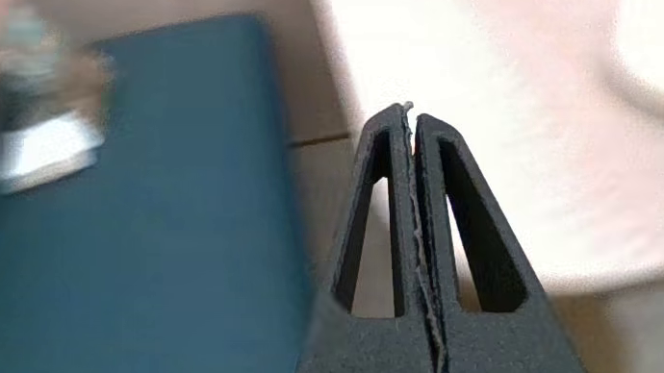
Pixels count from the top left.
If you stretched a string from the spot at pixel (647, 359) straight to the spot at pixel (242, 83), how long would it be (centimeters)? 98.5cm
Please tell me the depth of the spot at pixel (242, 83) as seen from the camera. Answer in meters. 1.260m
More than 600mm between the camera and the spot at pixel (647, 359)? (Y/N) Y
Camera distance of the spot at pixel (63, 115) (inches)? 46.9in
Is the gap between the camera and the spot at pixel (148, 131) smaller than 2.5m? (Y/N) Y
